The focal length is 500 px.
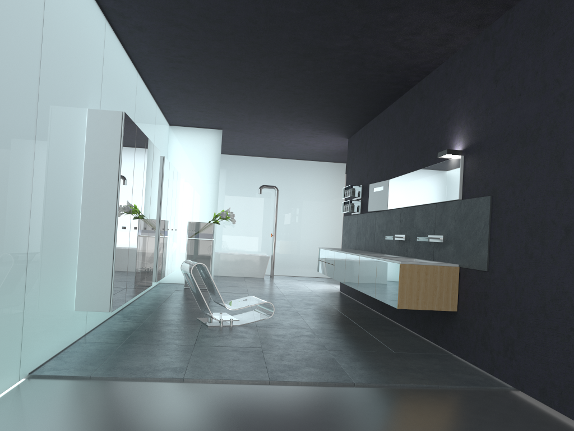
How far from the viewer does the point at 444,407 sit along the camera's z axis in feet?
13.4

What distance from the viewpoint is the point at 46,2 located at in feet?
13.6

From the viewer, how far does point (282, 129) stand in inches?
459

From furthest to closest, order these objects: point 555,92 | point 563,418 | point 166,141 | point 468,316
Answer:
point 166,141, point 468,316, point 555,92, point 563,418

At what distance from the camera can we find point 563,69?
13.9 feet

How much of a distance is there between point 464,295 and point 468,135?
1.89 meters

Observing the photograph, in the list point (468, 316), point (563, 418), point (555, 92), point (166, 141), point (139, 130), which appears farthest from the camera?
point (166, 141)

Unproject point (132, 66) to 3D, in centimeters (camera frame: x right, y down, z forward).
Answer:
(-235, -243, 755)

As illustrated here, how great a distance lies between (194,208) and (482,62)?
783 cm

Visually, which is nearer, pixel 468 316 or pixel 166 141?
pixel 468 316

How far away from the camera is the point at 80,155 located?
5.30 metres

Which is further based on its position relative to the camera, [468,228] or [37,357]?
[468,228]

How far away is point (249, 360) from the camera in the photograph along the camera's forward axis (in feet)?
16.9

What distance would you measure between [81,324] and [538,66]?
5477 mm

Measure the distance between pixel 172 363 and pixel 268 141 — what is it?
9.16m

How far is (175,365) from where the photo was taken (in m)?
4.79

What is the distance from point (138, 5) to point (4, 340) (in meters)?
3.83

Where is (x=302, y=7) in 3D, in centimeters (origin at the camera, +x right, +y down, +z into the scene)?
(17, -237, 538)

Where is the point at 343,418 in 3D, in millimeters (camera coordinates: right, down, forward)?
(422, 1427, 3688)

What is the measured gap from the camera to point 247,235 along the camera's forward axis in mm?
15908

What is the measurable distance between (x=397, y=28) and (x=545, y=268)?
10.5ft

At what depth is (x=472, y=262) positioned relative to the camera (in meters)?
5.60
